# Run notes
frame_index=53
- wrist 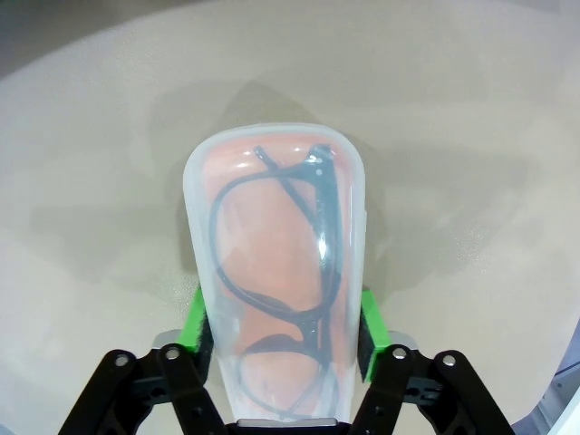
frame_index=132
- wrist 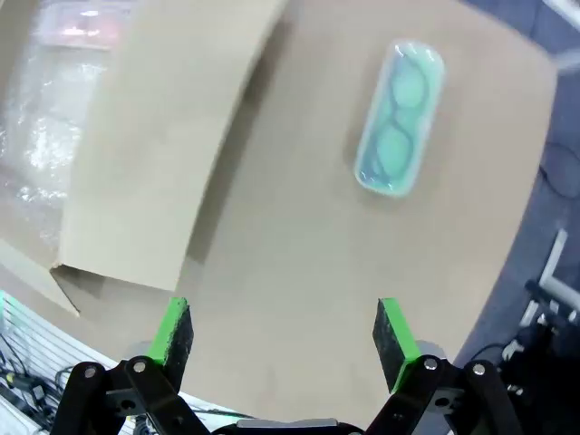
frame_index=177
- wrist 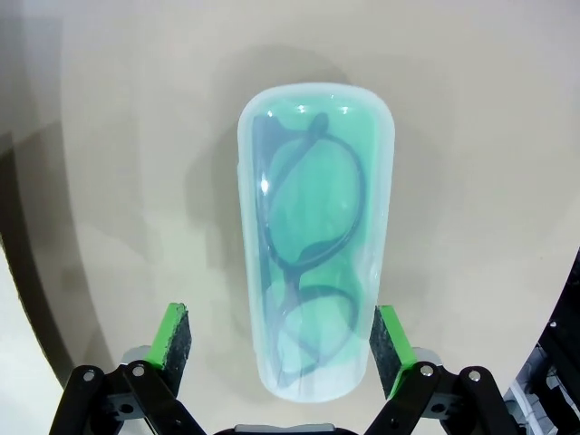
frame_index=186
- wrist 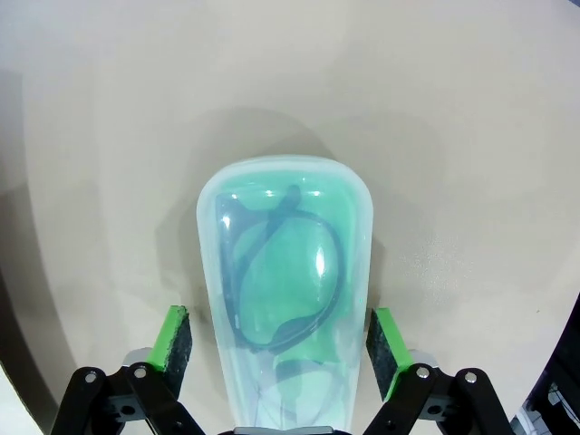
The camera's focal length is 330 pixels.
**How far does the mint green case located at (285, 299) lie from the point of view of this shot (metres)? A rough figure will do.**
approx. 0.12 metres

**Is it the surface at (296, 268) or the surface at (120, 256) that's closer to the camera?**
the surface at (296, 268)

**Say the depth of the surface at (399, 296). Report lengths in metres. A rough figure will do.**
approx. 0.15 metres

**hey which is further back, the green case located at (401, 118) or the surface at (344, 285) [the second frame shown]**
the surface at (344, 285)

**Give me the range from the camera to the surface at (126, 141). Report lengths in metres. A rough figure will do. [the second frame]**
approx. 0.26 metres

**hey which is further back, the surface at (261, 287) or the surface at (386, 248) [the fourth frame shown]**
the surface at (386, 248)

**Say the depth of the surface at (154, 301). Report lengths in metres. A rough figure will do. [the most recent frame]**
approx. 0.15 metres

